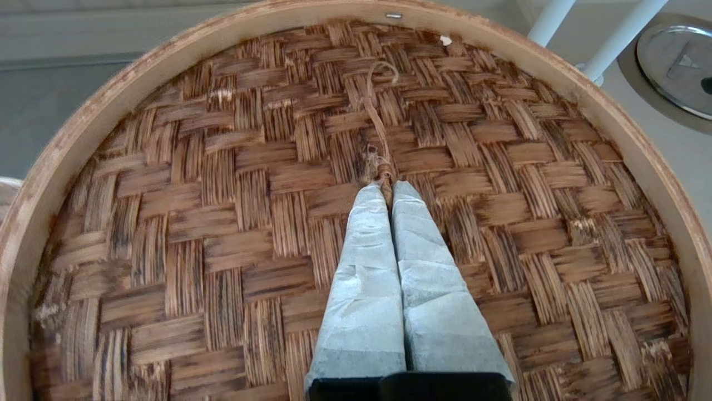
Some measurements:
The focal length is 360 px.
So how far away from us is the surface at 589,303 in this picture?
[A] 14.8 cm [B] 7.0 cm [C] 3.3 cm
[A]
Which is the closer of the two, the surface at 455,154 or the surface at 63,267?
[A] the surface at 455,154 [B] the surface at 63,267
[B]
Estimate how far from the lens the surface at 228,136 is.
[A] 9.5 cm [B] 51.8 cm [C] 16.7 cm [D] 29.4 cm
[C]
What's the depth to the surface at 19,305?
[A] 6.5 cm [B] 12.7 cm
[B]
